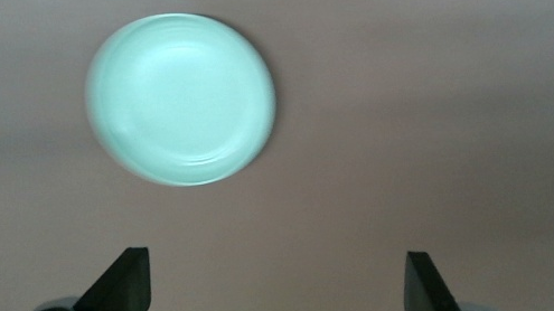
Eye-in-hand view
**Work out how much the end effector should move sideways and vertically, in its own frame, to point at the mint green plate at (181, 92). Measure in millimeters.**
136 millimeters left; 51 millimeters up.

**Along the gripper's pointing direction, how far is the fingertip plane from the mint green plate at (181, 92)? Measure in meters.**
0.352 meters.

